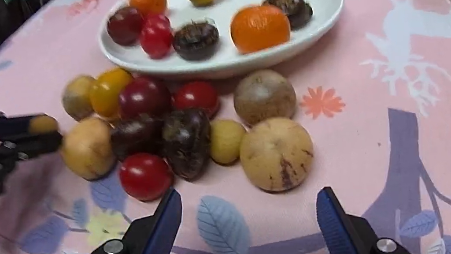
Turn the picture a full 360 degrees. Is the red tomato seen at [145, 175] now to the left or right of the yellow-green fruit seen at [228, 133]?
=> left
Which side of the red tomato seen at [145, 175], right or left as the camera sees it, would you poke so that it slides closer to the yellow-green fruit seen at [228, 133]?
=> left
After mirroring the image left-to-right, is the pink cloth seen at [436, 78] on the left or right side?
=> left
